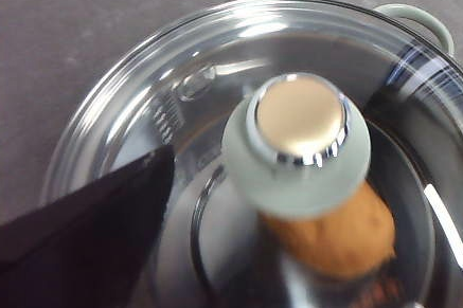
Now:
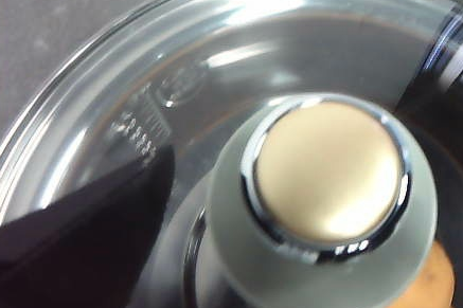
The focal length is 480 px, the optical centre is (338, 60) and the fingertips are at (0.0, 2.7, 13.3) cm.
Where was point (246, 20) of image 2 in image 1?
[244, 37]
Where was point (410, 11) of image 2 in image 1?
[365, 33]
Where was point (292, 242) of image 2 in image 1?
[277, 154]
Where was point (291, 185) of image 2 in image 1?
[278, 123]
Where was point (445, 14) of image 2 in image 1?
[390, 36]
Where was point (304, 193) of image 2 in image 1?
[285, 127]
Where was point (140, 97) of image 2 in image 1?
[167, 90]
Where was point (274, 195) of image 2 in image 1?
[267, 128]
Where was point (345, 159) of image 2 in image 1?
[310, 110]
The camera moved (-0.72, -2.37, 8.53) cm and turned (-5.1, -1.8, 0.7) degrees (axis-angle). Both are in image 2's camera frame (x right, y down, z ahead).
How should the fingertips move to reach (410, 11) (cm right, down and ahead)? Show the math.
In image 1: (365, 33)
Lens distortion: small
With the camera's turn undone = (365, 33) rotated by (5.1, 1.8, -0.7) degrees = (380, -11)
Parallax in x = 380 − 410 = -30 px
Pixels from centre = 380 − 338 = 42 px
Depth = (focal length × move right − pixels from centre × move ahead) ÷ parallax = (480 × (-0.72) − 42 × 8.53) ÷ (-30) = (-345.6 − 358.26) ÷ (-30) = -703.86 ÷ (-30) = 23.5 cm
Right of the camera = (x − centre x) × depth ÷ focal length = (410 − 338) × 23.5 ÷ 480 = 3.5 cm
Down from the camera = (y − centre y) × depth ÷ focal length = (11 − 60) × 23.5 ÷ 480 = -2.4 cm
From the fingertips = (right, down, depth) − fingertips = (3.5, -2.4, 23.5) − (0.0, 2.7, 13.3) = (3.5, -5.1, 10.2) cm
If I closed now, would that point be between the fingertips? no
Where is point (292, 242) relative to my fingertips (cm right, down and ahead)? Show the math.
In image 1: (277, 154)
Lens distortion: small
With the camera's turn undone = (277, 154) rotated by (5.1, 1.8, -0.7) degrees = (294, 111)
Parallax in y = 111 − 242 = -131 px
Pixels from centre = 111 − 60 = 51 px
Depth = (focal length × move down − pixels from centre × move ahead) ÷ parallax = (480 × (-2.37) − 51 × 8.53) ÷ (-131) = (-1137.6 − 435.03) ÷ (-131) = -1572.63 ÷ (-131) = 12.0 cm
Right of the camera = (x − centre x) × depth ÷ focal length = (292 − 338) × 12.0 ÷ 480 = -1.1 cm
Down from the camera = (y − centre y) × depth ÷ focal length = (242 − 60) × 12.0 ÷ 480 = 4.5 cm
From the fingertips = (right, down, depth) − fingertips = (-1.1, 4.5, 12.0) − (0.0, 2.7, 13.3) = (-1.1, 1.8, -1.3) cm
If I closed now, would that point be between the fingertips? maybe
